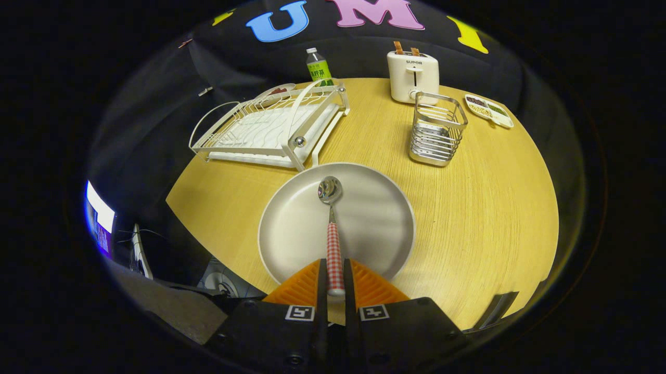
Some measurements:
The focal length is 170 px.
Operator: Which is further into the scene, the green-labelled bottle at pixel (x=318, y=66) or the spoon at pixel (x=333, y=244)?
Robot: green-labelled bottle
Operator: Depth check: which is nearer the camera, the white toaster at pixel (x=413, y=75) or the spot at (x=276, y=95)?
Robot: white toaster at pixel (x=413, y=75)
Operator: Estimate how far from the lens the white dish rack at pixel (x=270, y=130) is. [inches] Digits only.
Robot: 14.9
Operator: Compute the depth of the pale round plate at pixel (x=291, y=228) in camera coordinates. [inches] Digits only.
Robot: 8.6
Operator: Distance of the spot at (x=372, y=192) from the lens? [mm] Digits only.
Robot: 217
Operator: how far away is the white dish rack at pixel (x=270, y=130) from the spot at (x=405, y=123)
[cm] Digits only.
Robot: 31.4
